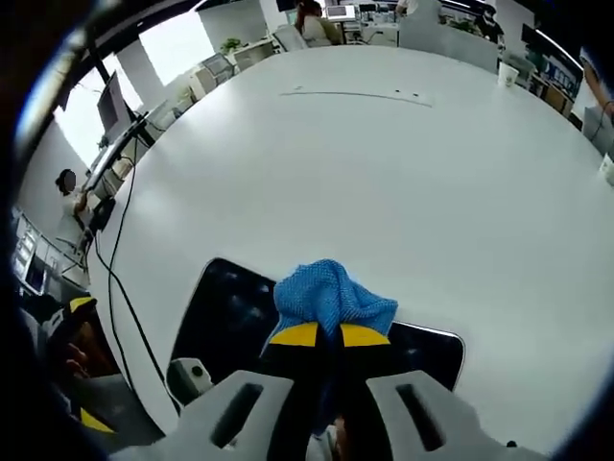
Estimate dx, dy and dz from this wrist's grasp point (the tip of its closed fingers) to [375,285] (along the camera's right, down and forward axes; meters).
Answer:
(0.030, -0.017, 0.012)

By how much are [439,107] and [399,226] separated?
0.259 meters

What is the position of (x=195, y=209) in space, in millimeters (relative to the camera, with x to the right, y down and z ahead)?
(-155, -29, 220)

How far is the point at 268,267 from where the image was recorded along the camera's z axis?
0.162 meters

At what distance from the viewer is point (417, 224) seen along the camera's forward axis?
0.156m

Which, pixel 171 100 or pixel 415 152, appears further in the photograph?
pixel 171 100

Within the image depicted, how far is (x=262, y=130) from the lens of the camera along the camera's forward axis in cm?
27.8

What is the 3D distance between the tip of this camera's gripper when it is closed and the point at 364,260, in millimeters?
47

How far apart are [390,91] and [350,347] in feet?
1.263

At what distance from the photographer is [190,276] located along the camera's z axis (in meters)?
0.174

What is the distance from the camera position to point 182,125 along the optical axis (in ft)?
1.417

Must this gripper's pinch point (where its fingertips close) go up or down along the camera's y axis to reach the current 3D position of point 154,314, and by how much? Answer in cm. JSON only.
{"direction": "down", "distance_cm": 3.8}

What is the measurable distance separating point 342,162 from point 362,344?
0.581ft

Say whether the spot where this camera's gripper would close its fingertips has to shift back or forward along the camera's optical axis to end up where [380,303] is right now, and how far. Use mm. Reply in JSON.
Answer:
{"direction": "back", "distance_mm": 20}

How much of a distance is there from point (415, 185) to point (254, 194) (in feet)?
0.545

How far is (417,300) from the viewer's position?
0.418 ft

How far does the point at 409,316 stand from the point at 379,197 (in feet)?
0.346

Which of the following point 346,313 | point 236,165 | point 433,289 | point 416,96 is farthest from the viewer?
point 416,96

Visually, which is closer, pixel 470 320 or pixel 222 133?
pixel 470 320

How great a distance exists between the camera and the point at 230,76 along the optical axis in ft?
6.614

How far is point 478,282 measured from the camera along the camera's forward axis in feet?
0.395

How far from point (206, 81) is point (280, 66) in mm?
3540

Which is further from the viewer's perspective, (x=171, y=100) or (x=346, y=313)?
(x=171, y=100)

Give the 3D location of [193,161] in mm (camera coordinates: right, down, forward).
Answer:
(-216, -123, 284)

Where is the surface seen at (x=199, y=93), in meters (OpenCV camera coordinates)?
(-2.383, -2.785, 2.777)

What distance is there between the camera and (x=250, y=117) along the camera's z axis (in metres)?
0.315

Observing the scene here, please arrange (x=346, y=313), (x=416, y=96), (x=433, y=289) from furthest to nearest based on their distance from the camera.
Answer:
1. (x=416, y=96)
2. (x=433, y=289)
3. (x=346, y=313)
